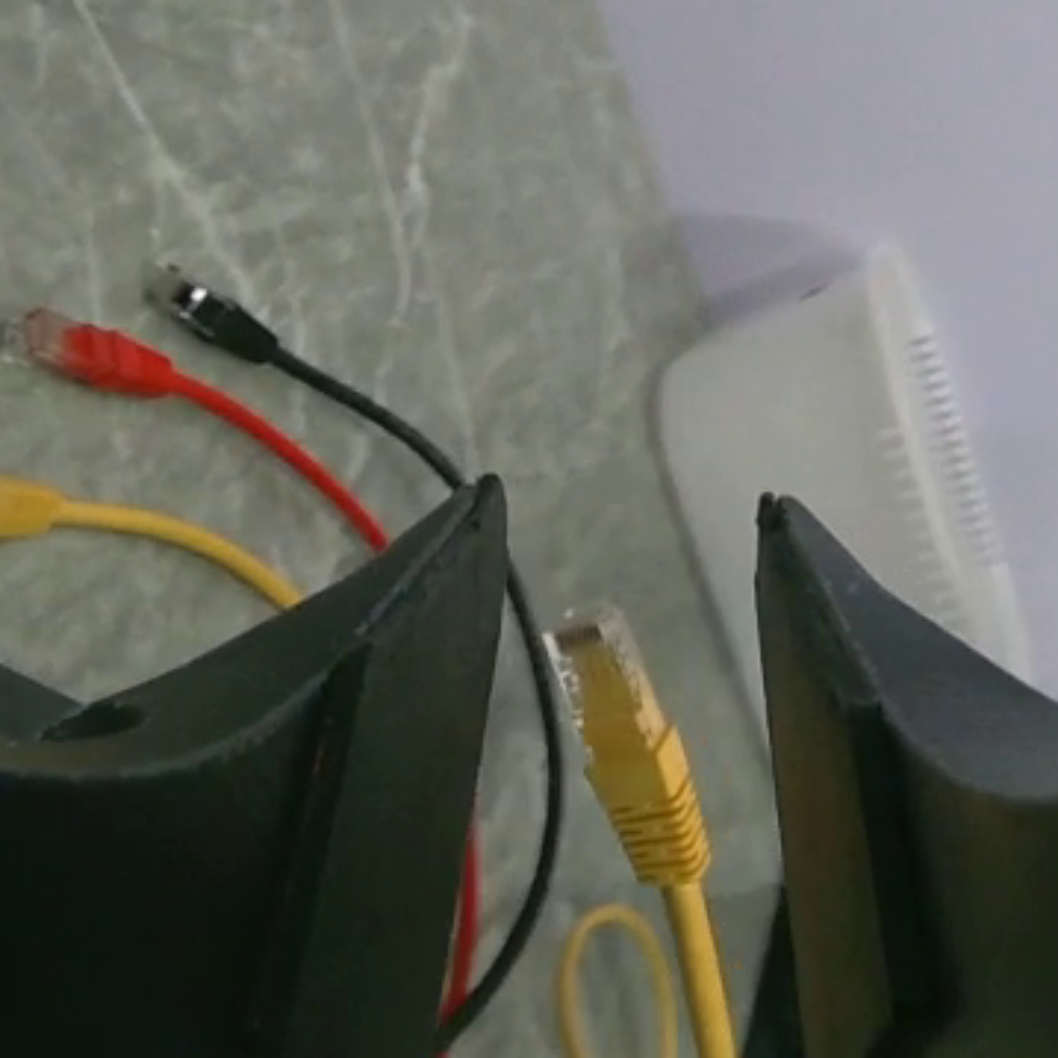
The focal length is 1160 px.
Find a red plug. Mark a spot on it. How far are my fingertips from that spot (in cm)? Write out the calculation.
Where the fingertips would meet: pixel (627, 513), depth ~ 14.9 cm
Red plug: pixel (110, 361), depth ~ 28.9 cm
Ahead = object depth - fingertip depth = 28.9 - 14.9 = 14.0 cm
Right of the fingertips ~ -13.6 cm
Down from the fingertips ~ -2.1 cm
Total distance = sqrt(ahead**2 + right**2 + down**2) = sqrt(14.0**2 + (-13.6)**2 + (-2.1)**2) = 19.6 cm
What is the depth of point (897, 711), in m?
0.078
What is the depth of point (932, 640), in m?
0.095
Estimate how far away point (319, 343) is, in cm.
39.5
